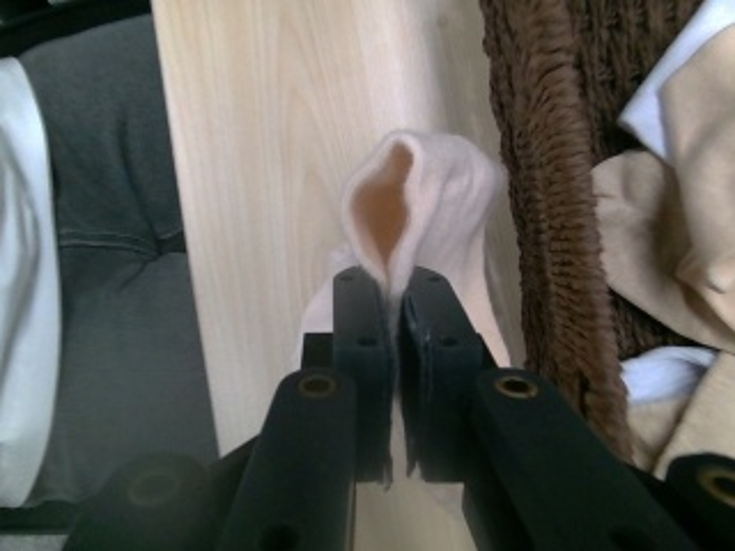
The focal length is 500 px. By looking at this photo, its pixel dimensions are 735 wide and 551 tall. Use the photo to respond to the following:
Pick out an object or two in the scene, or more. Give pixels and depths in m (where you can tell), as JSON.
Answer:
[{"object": "wooden table", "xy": [246, 148], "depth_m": 0.258}, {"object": "wicker basket", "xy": [545, 173], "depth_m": 0.140}, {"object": "pale peach sock", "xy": [428, 207]}]

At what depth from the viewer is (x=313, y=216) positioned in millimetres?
251

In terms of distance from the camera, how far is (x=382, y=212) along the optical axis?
0.113 metres

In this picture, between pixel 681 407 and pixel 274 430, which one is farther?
pixel 681 407

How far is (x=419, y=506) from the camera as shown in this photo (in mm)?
238

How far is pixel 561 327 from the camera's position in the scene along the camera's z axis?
5.78 inches

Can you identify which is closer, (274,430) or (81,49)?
(274,430)

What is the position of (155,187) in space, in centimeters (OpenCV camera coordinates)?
(-15.9, -6.6, 36.5)

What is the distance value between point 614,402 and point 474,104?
169mm

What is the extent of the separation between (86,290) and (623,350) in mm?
331

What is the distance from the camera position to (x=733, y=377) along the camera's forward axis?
208mm

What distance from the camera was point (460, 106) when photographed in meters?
0.245

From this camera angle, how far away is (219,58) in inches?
10.32

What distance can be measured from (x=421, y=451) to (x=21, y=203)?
1.099ft

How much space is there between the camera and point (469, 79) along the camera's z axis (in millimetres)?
246

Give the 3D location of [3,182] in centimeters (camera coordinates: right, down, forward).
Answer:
(-23.0, -5.9, 30.1)

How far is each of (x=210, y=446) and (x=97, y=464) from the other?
79 millimetres

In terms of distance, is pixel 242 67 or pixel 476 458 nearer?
pixel 476 458
